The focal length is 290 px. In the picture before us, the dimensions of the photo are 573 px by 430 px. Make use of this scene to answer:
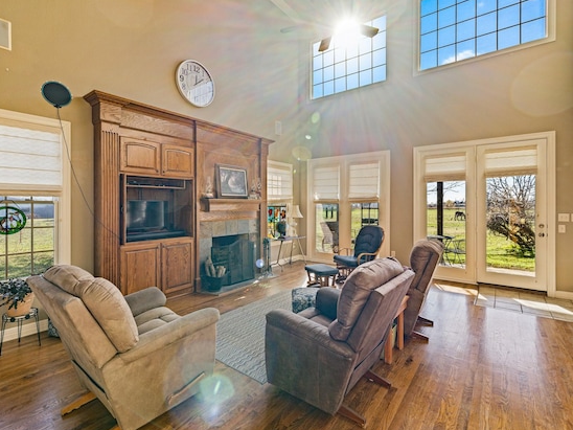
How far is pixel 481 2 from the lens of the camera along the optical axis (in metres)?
5.23

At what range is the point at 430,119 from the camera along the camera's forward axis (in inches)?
219

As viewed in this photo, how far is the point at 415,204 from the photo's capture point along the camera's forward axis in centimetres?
569

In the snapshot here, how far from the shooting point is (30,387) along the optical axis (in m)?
2.21

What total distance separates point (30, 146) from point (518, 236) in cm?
696

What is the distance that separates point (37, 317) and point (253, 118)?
4.63m

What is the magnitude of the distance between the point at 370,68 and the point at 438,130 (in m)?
2.13

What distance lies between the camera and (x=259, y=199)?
5.57m

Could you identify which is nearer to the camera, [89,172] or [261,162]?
[89,172]

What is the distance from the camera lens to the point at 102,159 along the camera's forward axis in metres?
3.47

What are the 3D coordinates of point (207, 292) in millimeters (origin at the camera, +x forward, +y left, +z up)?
(4550, 1256, -1226)

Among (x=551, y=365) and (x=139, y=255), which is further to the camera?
(x=139, y=255)

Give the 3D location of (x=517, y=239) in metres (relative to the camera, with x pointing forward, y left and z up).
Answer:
(4.90, -3.83, -0.40)

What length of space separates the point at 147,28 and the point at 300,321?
4.52 metres

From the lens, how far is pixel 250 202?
17.6 ft

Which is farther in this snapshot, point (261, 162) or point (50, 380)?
point (261, 162)

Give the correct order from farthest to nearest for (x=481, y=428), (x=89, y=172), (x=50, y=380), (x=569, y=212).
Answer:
(x=569, y=212) > (x=89, y=172) > (x=50, y=380) > (x=481, y=428)

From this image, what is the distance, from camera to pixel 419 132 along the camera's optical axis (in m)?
5.68

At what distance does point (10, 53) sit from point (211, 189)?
2777mm

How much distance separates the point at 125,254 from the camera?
370 centimetres

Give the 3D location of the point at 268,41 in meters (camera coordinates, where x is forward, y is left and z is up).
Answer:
(6.15, 0.40, 3.70)

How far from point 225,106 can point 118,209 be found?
108 inches

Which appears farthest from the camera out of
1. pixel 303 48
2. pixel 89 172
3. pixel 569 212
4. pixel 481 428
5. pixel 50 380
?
pixel 303 48
